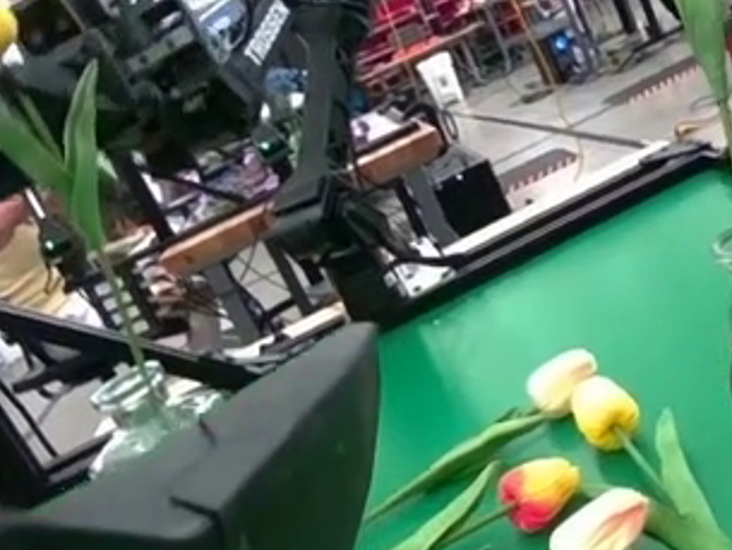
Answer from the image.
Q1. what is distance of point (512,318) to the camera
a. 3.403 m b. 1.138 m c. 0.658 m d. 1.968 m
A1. c. 0.658 m

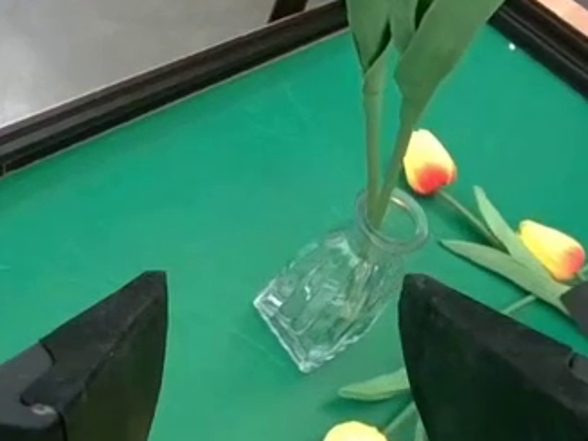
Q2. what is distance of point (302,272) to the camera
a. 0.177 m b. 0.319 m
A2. b. 0.319 m

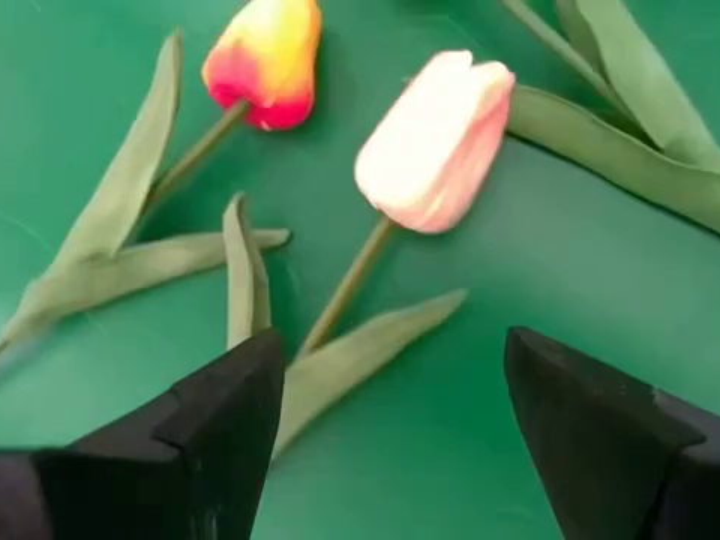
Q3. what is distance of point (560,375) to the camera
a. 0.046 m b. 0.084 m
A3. b. 0.084 m

